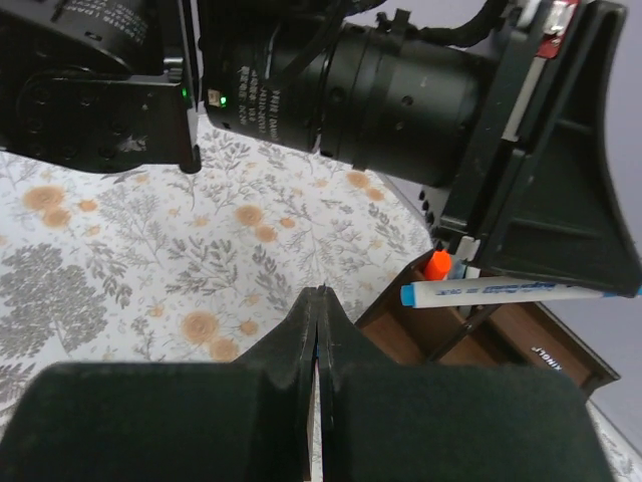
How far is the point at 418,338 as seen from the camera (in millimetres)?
424

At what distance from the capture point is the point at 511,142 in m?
0.144

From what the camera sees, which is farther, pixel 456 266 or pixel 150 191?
pixel 150 191

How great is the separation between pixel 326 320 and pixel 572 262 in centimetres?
12.6

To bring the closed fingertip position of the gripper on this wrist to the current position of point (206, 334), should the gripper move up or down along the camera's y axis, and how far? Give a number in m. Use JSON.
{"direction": "down", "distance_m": 0.081}

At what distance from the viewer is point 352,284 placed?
1.717 feet

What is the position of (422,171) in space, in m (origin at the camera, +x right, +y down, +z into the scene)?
(0.041, -0.030, 0.161)

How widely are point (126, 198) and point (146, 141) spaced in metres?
0.439

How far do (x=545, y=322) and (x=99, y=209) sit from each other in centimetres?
54.0

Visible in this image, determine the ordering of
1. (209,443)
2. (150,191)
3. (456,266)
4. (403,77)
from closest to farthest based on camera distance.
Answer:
(209,443) → (403,77) → (456,266) → (150,191)

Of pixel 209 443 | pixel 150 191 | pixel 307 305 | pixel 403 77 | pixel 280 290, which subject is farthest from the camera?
pixel 150 191

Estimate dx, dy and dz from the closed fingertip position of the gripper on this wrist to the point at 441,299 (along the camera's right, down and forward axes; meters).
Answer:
(0.061, 0.008, 0.046)

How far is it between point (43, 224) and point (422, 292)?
492 mm

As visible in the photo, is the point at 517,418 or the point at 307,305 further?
the point at 307,305

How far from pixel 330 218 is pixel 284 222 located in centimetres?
7.1

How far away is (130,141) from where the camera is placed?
0.145m

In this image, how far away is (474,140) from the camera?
137mm

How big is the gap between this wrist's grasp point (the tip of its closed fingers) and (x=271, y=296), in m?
0.345

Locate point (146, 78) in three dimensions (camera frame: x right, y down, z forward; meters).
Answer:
(-0.059, -0.056, 0.132)

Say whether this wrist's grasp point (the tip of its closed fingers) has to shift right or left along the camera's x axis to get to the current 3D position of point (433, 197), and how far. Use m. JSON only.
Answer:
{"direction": "right", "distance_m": 0.050}

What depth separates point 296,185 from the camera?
0.620m

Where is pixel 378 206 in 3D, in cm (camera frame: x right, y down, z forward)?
(9.1, -6.2, 62.9)

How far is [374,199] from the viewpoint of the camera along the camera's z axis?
63.7 cm

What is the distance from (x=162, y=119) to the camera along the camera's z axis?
0.141 meters

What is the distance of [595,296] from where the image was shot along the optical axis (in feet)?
0.595

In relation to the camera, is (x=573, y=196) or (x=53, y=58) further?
(x=573, y=196)

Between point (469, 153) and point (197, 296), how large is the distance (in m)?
0.394
